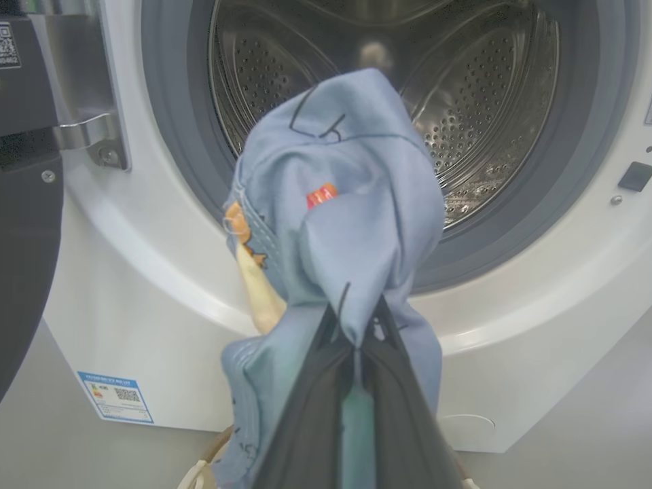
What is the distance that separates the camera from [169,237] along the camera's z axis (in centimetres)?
28.9

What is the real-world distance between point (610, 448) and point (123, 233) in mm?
777

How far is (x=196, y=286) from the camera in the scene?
1.026ft

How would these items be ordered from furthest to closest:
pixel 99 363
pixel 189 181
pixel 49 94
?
pixel 99 363 > pixel 189 181 > pixel 49 94

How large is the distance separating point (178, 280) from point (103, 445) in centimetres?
30.9

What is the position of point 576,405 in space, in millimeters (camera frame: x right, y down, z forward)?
(466, 304, 571)

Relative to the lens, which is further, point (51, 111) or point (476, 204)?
point (476, 204)

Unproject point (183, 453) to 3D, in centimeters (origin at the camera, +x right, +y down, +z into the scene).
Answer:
(-18.7, 27.5, 46.2)

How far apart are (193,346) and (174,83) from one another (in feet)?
0.78

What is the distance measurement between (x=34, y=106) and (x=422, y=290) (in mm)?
303

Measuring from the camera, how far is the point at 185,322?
32.5cm

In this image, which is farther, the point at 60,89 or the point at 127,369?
the point at 127,369

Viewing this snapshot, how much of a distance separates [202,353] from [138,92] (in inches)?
9.53

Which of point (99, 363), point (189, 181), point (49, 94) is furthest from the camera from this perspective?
point (99, 363)

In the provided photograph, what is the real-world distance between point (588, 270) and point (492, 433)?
0.27 meters

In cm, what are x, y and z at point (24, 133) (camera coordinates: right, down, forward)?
(-16.7, -6.2, 19.5)

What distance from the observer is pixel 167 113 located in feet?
0.81

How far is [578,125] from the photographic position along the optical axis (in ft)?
0.79

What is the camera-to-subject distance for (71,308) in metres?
0.32

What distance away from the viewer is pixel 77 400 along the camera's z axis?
18.22 inches

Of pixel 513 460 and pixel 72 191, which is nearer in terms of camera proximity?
pixel 72 191

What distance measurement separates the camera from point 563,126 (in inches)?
10.27

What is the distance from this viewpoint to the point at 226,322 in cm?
32.3
